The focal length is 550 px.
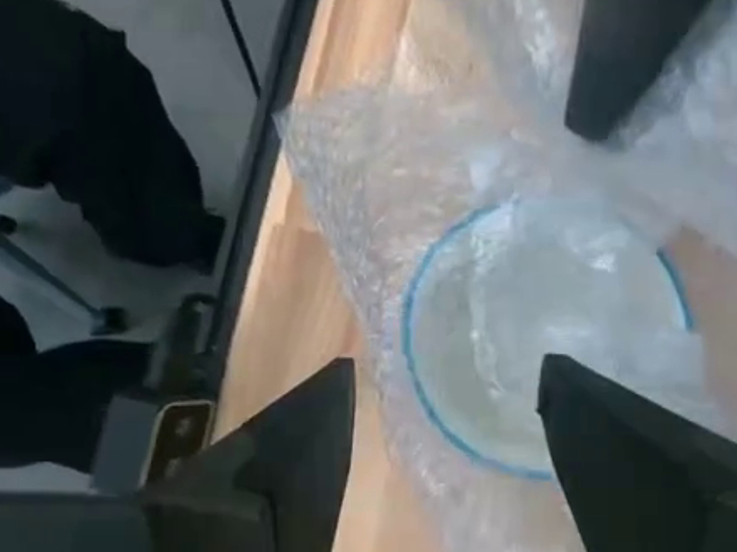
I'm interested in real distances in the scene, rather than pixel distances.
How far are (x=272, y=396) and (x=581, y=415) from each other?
9.19 inches

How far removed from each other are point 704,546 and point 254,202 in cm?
29.4

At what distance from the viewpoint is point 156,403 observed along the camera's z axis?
0.25 metres

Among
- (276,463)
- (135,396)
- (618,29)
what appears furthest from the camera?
(135,396)

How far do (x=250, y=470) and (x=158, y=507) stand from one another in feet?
0.09

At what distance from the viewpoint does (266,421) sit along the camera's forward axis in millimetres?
75

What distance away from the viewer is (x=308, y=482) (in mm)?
69

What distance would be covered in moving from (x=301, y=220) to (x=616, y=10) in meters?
0.21

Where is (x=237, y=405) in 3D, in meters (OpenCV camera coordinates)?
(-0.071, 0.071, 0.300)

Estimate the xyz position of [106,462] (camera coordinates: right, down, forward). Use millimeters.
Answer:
(-118, 84, 249)

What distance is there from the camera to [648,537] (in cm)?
6.7

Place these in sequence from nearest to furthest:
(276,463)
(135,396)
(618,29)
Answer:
(276,463)
(618,29)
(135,396)

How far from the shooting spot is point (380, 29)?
32.2 centimetres

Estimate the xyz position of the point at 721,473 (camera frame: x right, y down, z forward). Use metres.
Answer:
(0.040, 0.022, 0.059)

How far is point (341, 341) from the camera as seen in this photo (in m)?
0.30

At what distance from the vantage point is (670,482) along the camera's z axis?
0.06 m

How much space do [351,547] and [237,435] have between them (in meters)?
0.23

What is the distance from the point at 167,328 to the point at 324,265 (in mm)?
88

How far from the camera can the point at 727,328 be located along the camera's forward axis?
0.26 meters

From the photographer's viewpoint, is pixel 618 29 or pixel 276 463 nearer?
pixel 276 463

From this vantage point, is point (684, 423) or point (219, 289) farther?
point (219, 289)

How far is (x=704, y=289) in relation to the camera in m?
0.27
